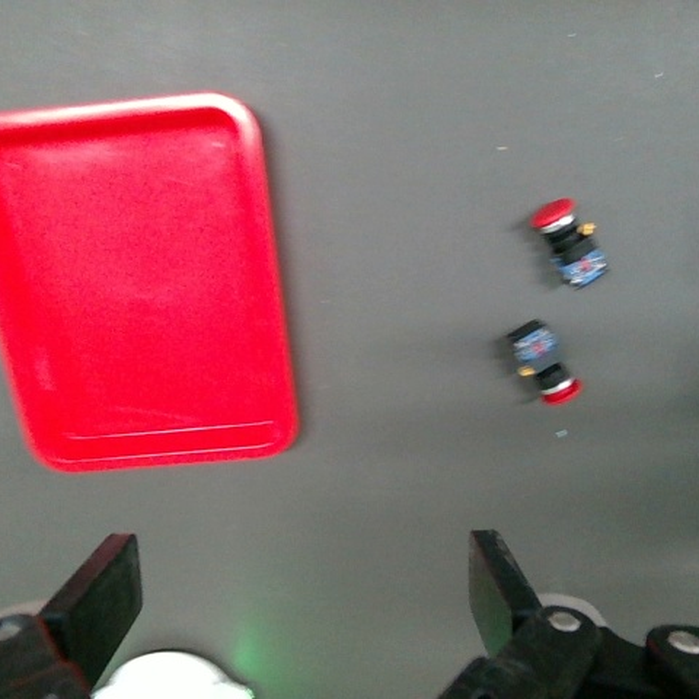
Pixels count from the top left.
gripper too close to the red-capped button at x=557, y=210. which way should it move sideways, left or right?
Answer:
left
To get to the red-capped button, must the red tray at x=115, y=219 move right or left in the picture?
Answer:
right
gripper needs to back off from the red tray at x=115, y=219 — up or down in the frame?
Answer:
down
